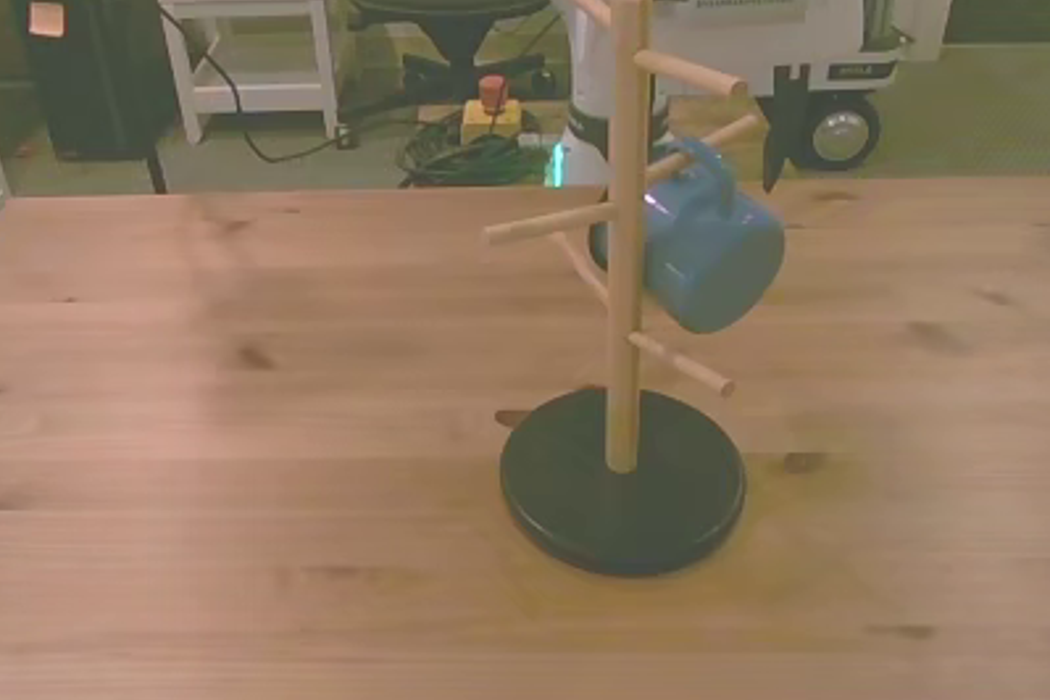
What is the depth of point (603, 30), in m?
0.714
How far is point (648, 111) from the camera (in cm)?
74.6
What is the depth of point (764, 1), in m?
0.709
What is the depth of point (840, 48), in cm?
72.0
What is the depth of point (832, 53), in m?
0.722
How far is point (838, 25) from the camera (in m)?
0.713
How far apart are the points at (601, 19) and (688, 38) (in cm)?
6.3
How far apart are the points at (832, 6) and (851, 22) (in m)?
0.018
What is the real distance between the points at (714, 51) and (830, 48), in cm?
8.1
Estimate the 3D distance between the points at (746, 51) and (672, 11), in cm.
6.0
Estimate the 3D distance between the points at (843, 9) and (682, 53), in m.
0.112
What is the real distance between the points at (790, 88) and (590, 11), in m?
0.158
